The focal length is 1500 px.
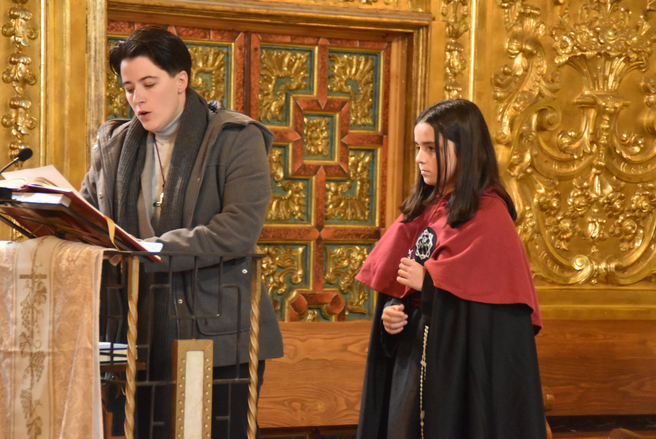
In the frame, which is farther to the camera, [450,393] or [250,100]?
[250,100]

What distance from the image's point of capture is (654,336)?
332 inches

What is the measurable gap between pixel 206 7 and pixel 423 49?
1317 mm

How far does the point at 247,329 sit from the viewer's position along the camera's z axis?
4.25 meters

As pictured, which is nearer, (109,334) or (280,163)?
(109,334)

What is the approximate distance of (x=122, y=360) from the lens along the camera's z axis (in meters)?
3.92

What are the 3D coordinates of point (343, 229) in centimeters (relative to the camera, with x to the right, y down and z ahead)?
(8, 6, 809)

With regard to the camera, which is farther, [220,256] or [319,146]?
[319,146]

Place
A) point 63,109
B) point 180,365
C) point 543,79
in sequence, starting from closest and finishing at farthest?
point 180,365 → point 63,109 → point 543,79

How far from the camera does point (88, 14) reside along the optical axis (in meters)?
6.91

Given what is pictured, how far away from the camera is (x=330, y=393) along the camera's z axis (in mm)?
7059

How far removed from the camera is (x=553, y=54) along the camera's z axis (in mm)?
8297

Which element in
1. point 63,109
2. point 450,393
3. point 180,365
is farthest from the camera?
point 63,109

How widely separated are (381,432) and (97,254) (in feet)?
5.87

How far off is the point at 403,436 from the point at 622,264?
434 centimetres

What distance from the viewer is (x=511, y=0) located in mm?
8117

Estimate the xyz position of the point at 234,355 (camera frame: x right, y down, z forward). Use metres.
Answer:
(-0.26, 0.38, 4.20)

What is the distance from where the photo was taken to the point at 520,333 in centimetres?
450

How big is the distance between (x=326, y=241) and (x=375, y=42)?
1.11 metres

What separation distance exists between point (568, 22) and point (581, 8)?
0.12 meters

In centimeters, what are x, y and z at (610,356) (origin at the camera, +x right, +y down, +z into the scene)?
(155, 75, 822)

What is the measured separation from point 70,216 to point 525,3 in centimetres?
515

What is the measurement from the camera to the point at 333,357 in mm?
7184
